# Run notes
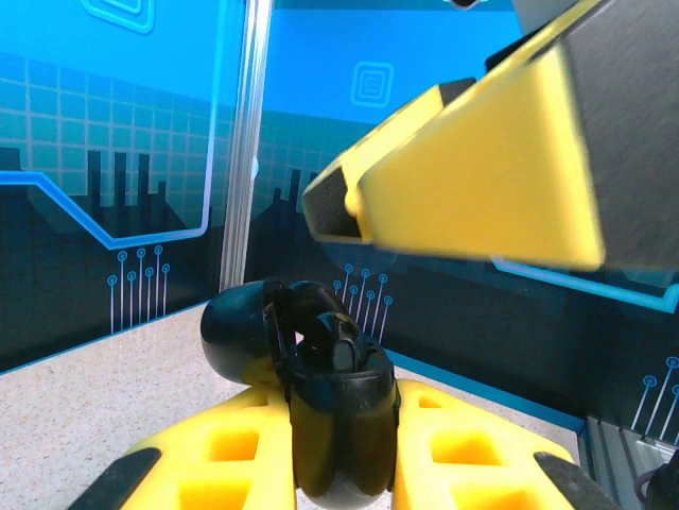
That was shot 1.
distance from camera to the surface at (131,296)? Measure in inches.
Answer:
28.5
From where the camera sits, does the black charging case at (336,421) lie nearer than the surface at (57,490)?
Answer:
Yes.
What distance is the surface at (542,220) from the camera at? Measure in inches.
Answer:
2.7
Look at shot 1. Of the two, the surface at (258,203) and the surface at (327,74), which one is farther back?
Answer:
surface at (258,203)
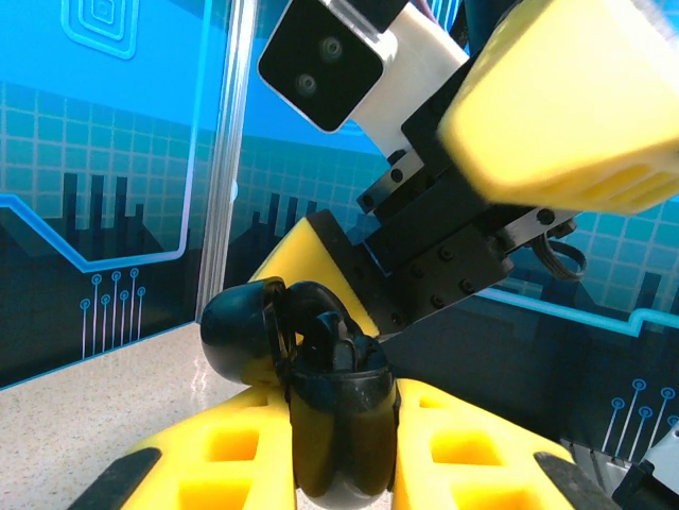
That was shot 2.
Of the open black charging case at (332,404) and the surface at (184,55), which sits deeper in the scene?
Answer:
surface at (184,55)
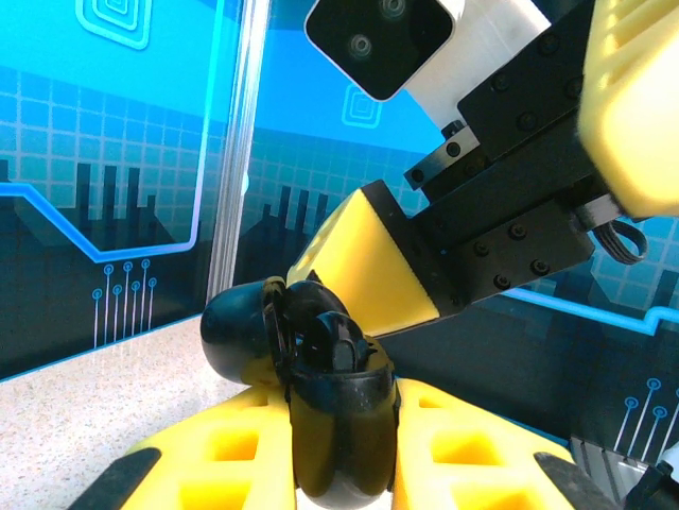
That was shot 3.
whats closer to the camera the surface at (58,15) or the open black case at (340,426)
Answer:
open black case at (340,426)
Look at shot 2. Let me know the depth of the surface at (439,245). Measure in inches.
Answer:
6.3
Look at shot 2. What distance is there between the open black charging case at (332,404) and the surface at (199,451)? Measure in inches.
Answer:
0.9
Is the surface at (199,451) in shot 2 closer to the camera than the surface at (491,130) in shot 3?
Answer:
Yes.
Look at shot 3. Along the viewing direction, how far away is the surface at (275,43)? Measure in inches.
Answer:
32.0
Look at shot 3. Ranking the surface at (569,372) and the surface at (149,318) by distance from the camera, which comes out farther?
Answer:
surface at (149,318)
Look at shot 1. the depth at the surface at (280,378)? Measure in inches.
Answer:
3.1
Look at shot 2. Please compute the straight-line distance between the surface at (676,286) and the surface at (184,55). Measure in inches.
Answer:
34.5
